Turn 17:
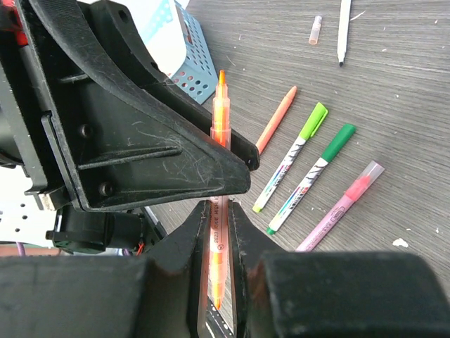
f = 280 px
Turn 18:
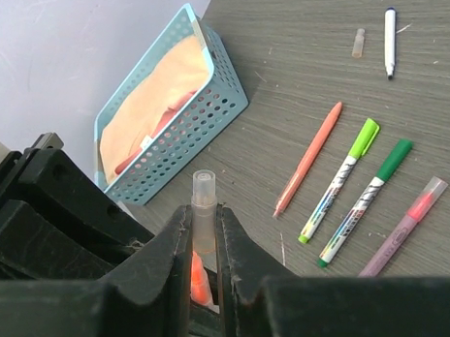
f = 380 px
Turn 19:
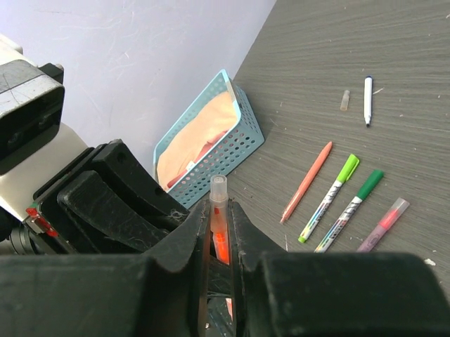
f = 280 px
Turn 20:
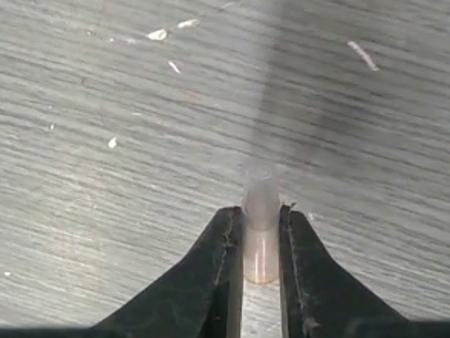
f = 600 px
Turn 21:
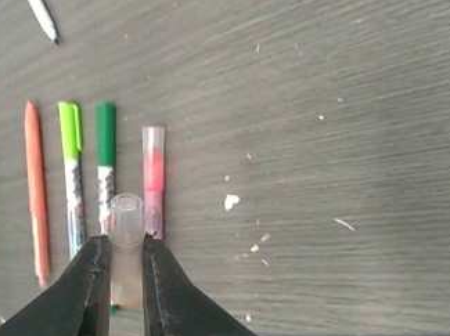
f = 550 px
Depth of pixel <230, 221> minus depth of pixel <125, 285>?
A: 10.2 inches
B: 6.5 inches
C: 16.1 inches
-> B
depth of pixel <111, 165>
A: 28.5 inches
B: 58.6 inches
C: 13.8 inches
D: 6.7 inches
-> C
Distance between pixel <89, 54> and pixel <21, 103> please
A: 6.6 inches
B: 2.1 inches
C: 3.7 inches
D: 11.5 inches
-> C
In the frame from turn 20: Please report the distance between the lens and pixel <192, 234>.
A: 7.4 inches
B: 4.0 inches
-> A
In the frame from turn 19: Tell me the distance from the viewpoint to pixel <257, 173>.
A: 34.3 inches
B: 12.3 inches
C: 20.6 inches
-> C
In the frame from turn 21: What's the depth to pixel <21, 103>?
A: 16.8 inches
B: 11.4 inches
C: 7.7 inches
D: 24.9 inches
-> A
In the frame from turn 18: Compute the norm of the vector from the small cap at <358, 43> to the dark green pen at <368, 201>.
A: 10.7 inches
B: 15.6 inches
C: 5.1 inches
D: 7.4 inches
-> D
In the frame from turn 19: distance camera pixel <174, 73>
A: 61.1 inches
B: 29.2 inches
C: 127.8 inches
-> B
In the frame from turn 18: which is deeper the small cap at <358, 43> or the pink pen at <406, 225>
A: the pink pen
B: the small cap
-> B
